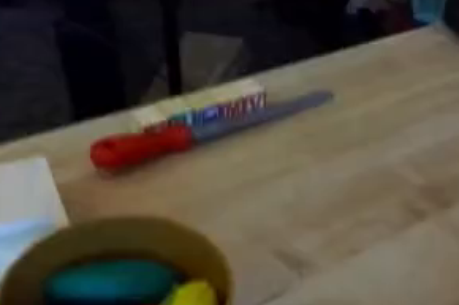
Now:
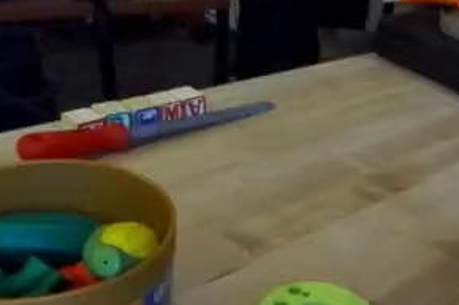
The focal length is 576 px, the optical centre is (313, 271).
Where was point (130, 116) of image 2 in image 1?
[193, 114]
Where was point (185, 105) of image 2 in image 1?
[246, 101]
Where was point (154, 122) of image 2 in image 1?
[216, 120]
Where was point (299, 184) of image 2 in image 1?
[350, 195]
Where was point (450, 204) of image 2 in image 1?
out of view
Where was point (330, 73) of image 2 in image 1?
[393, 51]
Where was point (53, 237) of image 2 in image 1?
[126, 285]
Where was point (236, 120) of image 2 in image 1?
[295, 114]
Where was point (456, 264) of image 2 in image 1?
out of view
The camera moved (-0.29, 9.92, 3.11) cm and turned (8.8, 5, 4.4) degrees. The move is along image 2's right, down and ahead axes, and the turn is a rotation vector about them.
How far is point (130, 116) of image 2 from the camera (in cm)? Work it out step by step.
Match in image 1: (193, 114)
Lens distortion: small
Corrected for the turn = (193, 114) rotated by (-8.8, -5, -4.4) degrees = (135, 215)
Parallax in y = 215 - 116 = 99 px
Pixels from centre = 215 - 271 = -56 px
Depth = (focal length × move down - pixels from centre × move ahead) / parallax = (576 × 9.92 - (-56) × 3.11) / 99 = (5713.92 - (-174.16)) / 99 = 5888.08 / 99 = 59.5 cm
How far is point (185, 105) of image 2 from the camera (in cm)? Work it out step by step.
Match in image 1: (246, 101)
Lens distortion: small
Corrected for the turn = (246, 101) rotated by (-8.8, -5, -4.4) degrees = (188, 199)
Parallax in y = 199 - 105 = 94 px
Pixels from centre = 199 - 271 = -72 px
Depth = (focal length × move down - pixels from centre × move ahead) / parallax = (576 × 9.92 - (-72) × 3.11) / 94 = (5713.92 - (-223.92)) / 94 = 5937.84 / 94 = 63.2 cm
